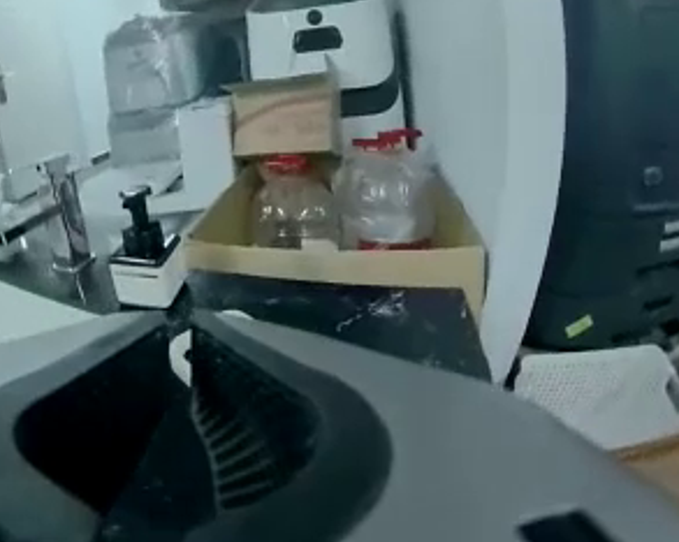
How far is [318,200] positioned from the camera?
945mm

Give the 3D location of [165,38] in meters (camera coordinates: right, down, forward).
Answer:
(-0.647, -0.926, 1.071)

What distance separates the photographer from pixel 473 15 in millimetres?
548

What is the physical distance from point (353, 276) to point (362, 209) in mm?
350

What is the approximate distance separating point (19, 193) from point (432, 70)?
3.476 ft

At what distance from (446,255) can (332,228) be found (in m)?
0.384

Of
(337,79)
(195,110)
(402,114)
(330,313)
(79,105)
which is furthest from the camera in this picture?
(79,105)

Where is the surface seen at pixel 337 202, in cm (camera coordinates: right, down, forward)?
(-0.2, -18.3, 98.8)

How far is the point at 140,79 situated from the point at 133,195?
122.9 cm

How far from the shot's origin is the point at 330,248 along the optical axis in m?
0.984

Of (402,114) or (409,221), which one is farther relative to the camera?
(402,114)

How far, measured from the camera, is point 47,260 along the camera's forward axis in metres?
0.416

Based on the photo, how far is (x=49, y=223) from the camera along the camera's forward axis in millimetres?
357

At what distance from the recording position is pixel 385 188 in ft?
3.082

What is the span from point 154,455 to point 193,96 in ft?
4.471

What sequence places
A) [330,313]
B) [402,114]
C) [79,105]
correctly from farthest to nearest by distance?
[79,105] → [402,114] → [330,313]

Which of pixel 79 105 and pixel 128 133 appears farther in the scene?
pixel 79 105

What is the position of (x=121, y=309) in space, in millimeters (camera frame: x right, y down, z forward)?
(-240, 59, 364)

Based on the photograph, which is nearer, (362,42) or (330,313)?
(330,313)

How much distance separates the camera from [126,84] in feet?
3.718

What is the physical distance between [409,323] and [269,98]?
2.674 ft

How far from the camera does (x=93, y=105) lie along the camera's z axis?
2426 mm

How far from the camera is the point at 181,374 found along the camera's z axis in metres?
0.297
